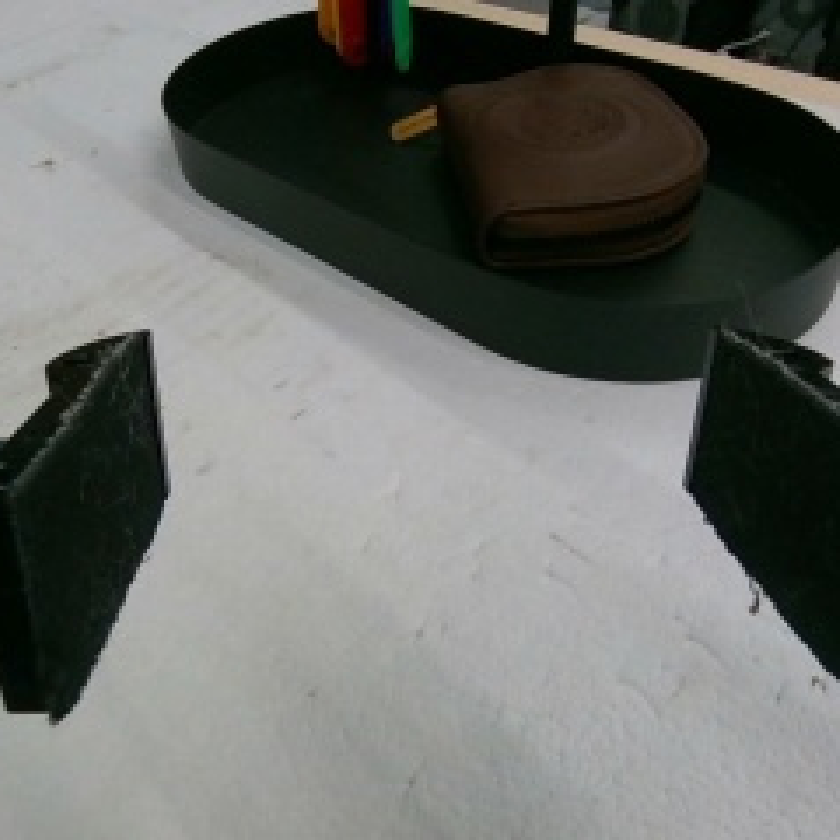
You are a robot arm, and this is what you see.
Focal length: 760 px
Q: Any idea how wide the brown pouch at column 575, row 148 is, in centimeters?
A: Probably around 8.3 centimeters.
